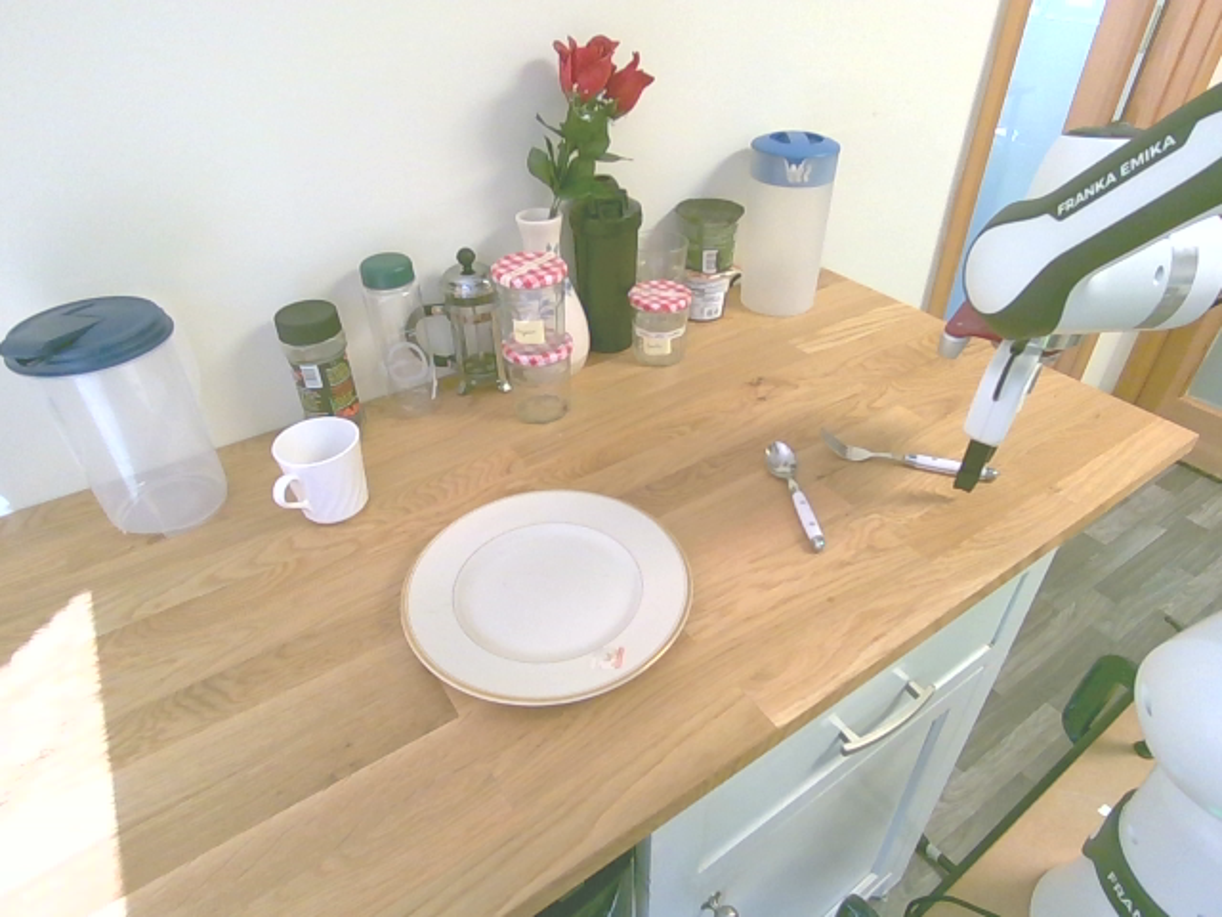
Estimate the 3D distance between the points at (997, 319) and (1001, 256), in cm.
4.6
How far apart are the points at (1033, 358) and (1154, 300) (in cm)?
12.8
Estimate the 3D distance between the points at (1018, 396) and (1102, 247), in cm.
19.6
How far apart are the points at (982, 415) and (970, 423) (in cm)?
1.2
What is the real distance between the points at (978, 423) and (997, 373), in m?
0.047
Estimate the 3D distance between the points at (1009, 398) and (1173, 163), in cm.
25.3
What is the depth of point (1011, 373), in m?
0.640
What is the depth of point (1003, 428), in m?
0.656
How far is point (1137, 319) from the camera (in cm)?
54.2
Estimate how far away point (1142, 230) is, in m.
0.441
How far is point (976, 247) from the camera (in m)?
0.562
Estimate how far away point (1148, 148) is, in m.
0.432
